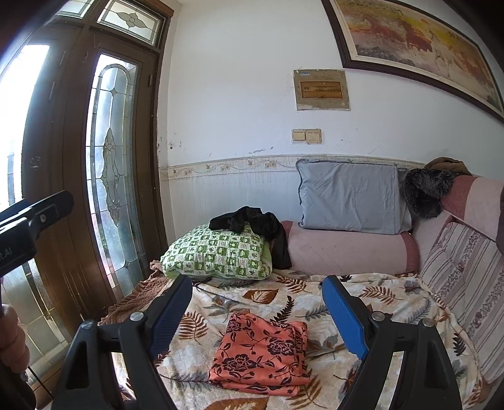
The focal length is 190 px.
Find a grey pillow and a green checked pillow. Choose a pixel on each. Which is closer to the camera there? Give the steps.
Grey pillow: at (340, 195), depth ≈ 92.4 cm
Green checked pillow: at (203, 252), depth ≈ 82.2 cm
Depths: 82.2 < 92.4
Closer: green checked pillow
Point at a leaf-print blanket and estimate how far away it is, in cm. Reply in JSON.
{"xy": [289, 295], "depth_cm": 74.4}
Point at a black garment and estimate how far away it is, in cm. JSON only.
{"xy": [265, 225], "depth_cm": 95.1}
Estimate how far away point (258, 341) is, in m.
0.47
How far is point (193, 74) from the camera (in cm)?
108.4
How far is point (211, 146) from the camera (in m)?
1.20
